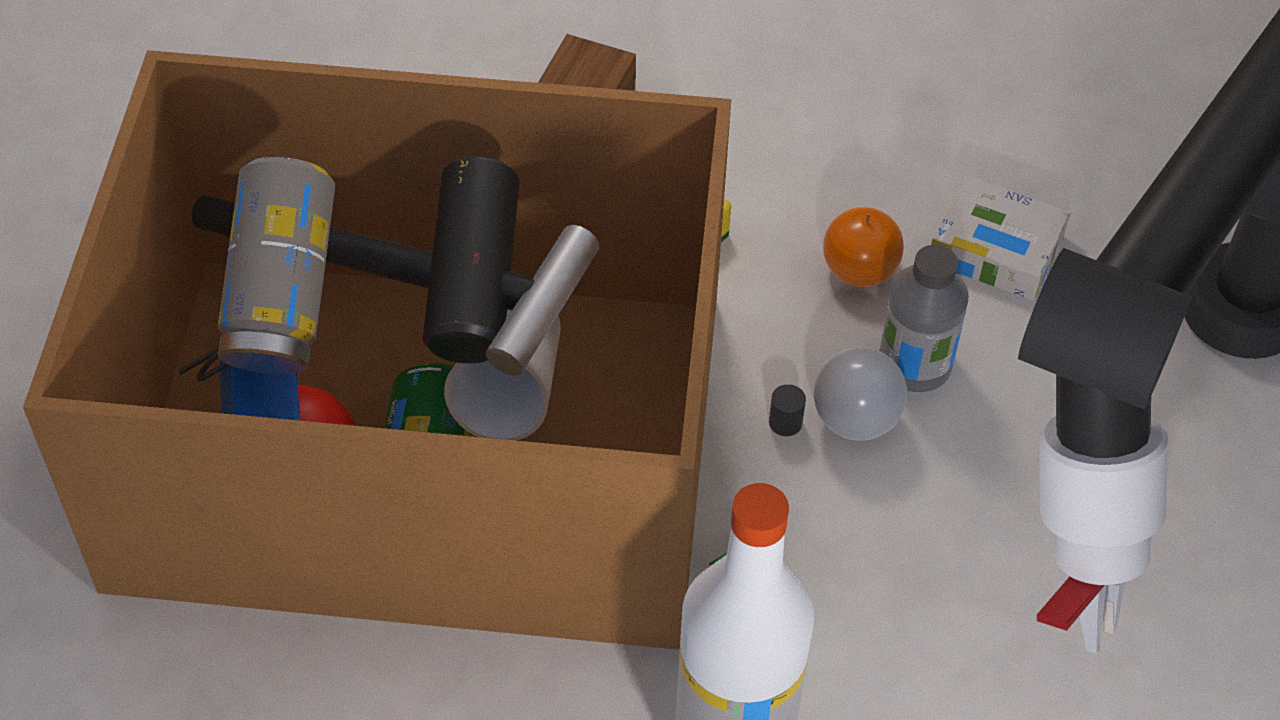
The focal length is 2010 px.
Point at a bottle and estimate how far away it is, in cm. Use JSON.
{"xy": [746, 622], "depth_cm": 111.7}
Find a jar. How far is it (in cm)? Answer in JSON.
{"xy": [275, 265], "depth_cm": 127.5}
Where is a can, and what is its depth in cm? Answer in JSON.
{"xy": [470, 258], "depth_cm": 130.9}
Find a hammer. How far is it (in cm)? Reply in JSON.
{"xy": [415, 268], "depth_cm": 134.3}
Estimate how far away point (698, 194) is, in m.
1.420
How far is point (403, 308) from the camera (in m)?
1.517
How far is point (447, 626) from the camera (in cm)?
135.8
